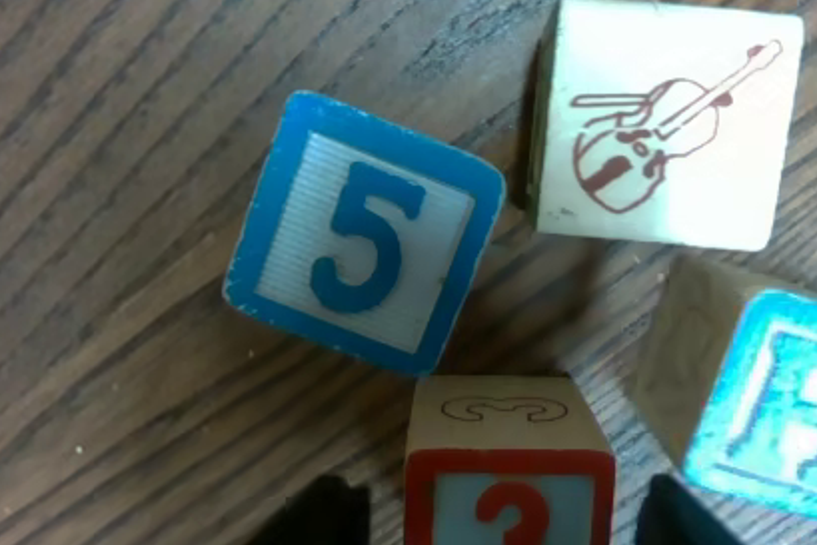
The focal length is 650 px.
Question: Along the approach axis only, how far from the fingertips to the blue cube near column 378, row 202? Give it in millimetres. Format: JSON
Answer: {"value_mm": 8}

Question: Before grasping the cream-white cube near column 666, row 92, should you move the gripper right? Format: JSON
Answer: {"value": true}

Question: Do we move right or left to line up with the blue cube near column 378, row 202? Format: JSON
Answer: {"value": "left"}

